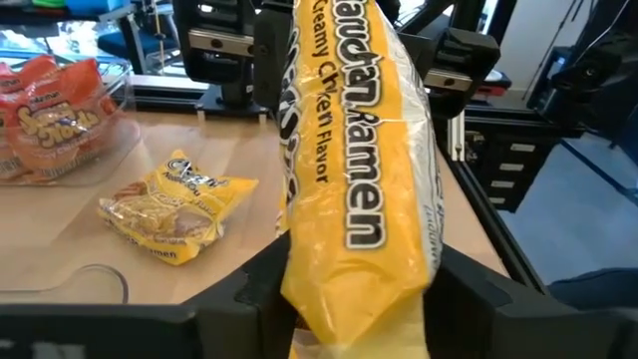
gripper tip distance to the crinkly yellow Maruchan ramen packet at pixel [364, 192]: 4 cm.
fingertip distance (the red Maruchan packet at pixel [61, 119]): 43 cm.
